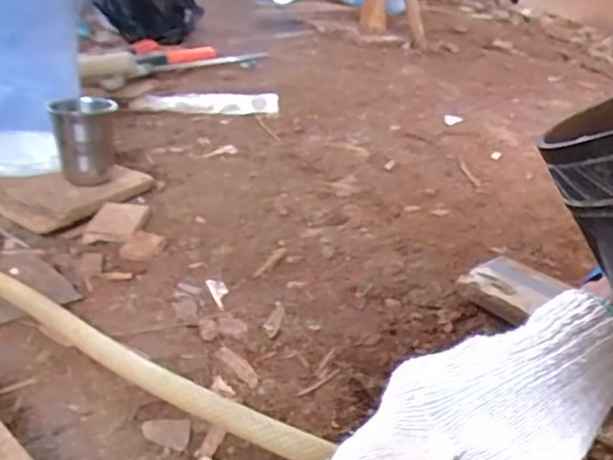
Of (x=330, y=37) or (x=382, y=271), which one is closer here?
(x=382, y=271)

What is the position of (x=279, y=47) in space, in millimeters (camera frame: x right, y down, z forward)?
(-63, -429, 1413)

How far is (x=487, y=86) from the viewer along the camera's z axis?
1.173m

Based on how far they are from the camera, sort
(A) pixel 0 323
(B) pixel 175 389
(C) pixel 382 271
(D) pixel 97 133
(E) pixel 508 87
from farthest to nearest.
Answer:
1. (E) pixel 508 87
2. (D) pixel 97 133
3. (C) pixel 382 271
4. (A) pixel 0 323
5. (B) pixel 175 389

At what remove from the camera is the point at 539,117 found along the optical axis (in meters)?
1.047

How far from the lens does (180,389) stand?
43.0cm

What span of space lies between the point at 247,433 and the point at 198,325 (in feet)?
0.458

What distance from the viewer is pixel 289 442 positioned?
15.55 inches

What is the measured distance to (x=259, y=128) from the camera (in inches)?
37.31

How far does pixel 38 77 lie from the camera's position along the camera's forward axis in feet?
3.685

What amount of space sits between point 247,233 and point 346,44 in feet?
2.779

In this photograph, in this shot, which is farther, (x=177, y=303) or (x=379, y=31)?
(x=379, y=31)

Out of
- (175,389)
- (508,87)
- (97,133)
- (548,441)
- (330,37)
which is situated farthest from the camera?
(330,37)

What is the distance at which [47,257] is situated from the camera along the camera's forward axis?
24.71 inches

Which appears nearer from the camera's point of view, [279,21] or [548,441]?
[548,441]

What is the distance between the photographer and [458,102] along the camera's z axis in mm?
1073

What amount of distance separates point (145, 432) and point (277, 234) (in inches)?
11.79

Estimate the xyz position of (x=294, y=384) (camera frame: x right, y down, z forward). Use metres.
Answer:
(-0.009, 0.122, 0.473)

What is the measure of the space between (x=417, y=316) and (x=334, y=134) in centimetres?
42.3

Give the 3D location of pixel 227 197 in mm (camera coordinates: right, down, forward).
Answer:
(-96, -40, 736)

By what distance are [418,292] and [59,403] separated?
32.7cm

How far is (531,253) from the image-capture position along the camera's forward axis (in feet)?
2.149

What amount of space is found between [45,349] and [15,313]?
6.1cm
